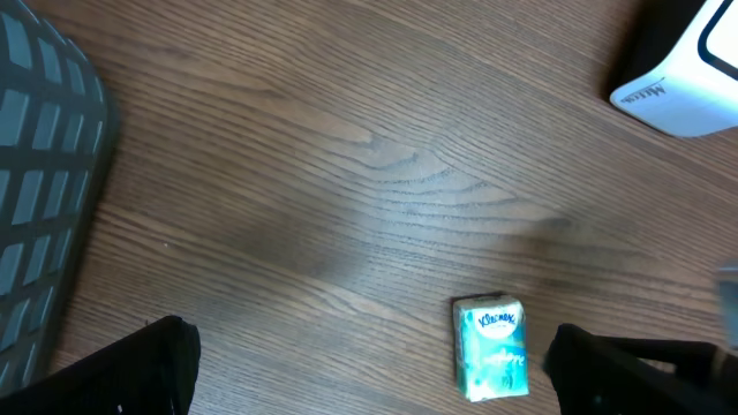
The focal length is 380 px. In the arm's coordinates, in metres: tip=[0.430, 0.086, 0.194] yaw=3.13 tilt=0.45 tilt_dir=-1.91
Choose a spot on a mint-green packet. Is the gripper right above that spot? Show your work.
Mint-green packet: pixel (488, 316)
Going straight down, the gripper lands at: (330, 243)
Offset right in the image ≈ 0.120 m
Offset up in the image ≈ -0.054 m
Image right, in the arm's axes = (cos(yaw), sin(yaw)) = (cos(3.13), sin(3.13)) = (-1.000, 0.012)
Image up, in the arm's axes = (-sin(yaw), cos(yaw)) = (-0.012, -1.000)
Move = offset right × image right + offset up × image up = 0.120 × (-1.000, 0.012) + (-0.054) × (-0.012, -1.000) = (-0.119, 0.055) m
Goal = tip + move = (0.430, 0.086) + (-0.119, 0.055) = (0.311, 0.141) m
Distance to move = √((-0.119)² + 0.055²) = 0.131 m
Lined up (within 0.02 m)? 0.131 ≥ 0.02, so no
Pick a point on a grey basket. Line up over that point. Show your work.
Grey basket: pixel (58, 114)
Going straight down, the gripper lands at: (330, 243)
Offset right in the image ≈ -0.138 m
Offset up in the image ≈ 0.075 m
Image right, in the arm's axes = (cos(yaw), sin(yaw)) = (cos(3.13), sin(3.13)) = (-1.000, 0.012)
Image up, in the arm's axes = (-sin(yaw), cos(yaw)) = (-0.012, -1.000)
Move = offset right × image right + offset up × image up = -0.138 × (-1.000, 0.012) + 0.075 × (-0.012, -1.000) = (0.137, -0.077) m
Goal = tip + move = (0.430, 0.086) + (0.137, -0.077) = (0.567, 0.009) m
Distance to move = √(0.137² + (-0.077)²) = 0.157 m
Lined up before moving (within 0.02 m)? 0.157 ≥ 0.02, so no
